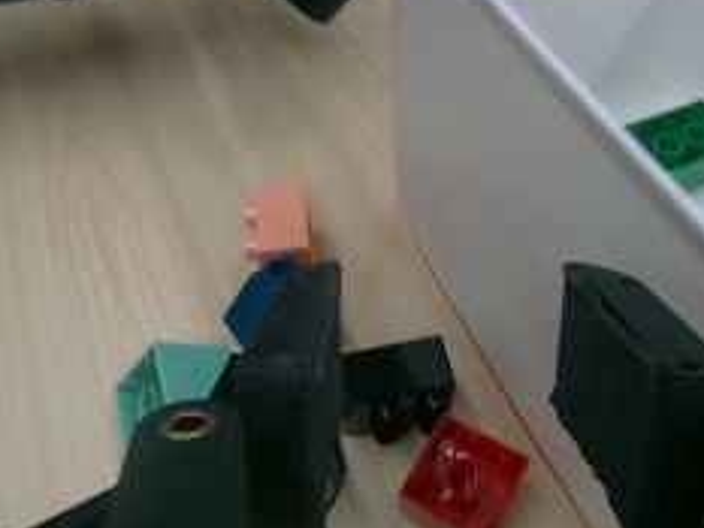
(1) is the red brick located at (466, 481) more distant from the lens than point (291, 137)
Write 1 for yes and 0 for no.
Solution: 0
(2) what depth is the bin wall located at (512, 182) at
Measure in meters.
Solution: It's about 0.157 meters away.
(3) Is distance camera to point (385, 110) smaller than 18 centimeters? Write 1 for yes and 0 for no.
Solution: 0
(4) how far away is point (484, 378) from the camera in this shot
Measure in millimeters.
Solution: 243 millimeters, roughly.
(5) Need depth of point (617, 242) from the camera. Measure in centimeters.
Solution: I'd estimate 12.4 centimeters.
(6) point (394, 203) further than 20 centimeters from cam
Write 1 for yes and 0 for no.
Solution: 1
